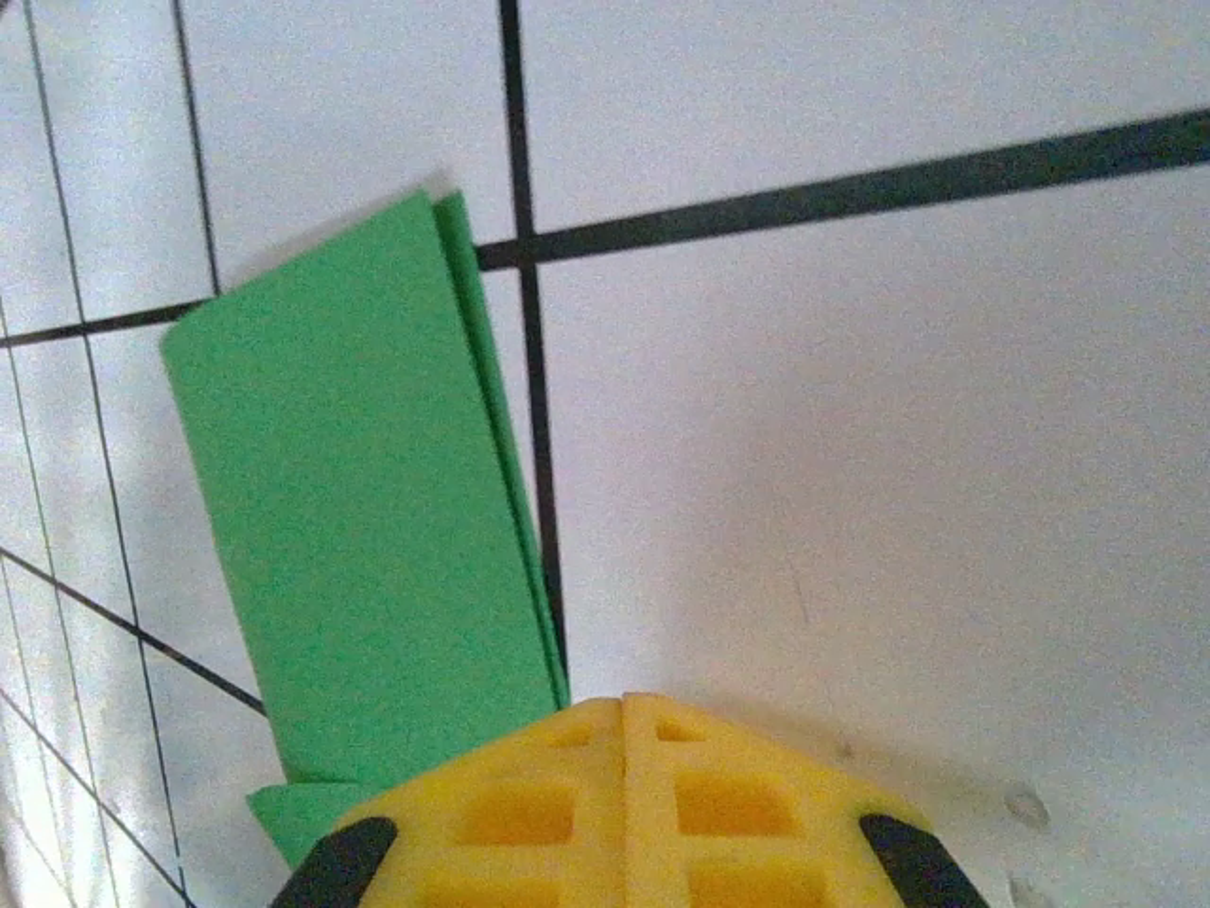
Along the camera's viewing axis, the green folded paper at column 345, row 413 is 138 mm out.
